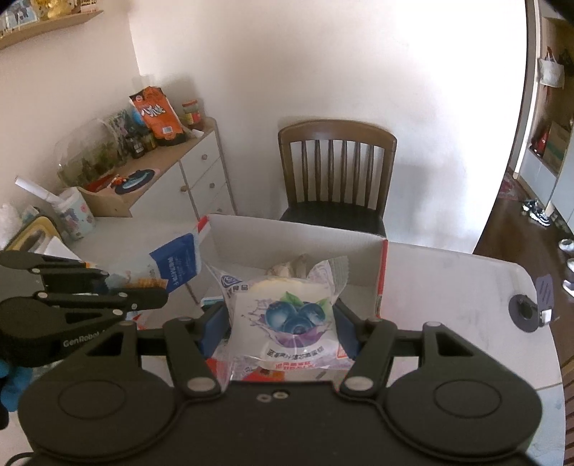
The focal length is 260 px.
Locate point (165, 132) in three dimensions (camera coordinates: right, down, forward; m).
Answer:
(-0.442, -0.430, 0.892)

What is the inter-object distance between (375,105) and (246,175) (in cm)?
65.4

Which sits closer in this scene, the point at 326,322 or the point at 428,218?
the point at 326,322

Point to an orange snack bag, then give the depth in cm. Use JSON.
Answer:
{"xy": [155, 113], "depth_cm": 83.0}

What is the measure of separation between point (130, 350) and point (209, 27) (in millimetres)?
1125

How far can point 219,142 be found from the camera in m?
1.11

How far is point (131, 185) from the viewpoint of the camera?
714 mm

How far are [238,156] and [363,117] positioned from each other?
0.57 meters

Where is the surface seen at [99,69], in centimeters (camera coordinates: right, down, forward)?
(-71.4, -68.5, 69.2)

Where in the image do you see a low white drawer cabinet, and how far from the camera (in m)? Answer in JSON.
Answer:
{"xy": [201, 179], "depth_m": 1.006}

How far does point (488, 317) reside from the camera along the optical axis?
33.0 centimetres

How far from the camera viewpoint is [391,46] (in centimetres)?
67.4

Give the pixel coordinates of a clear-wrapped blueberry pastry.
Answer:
(287, 312)

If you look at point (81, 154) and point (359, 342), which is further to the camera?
point (81, 154)

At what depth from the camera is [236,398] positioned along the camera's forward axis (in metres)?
0.05

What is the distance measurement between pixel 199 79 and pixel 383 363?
3.840 ft

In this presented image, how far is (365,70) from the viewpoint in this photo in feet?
2.52

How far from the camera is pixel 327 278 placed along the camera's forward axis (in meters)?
0.14

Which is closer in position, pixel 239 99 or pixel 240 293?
pixel 240 293

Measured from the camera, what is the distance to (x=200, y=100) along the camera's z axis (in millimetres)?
986
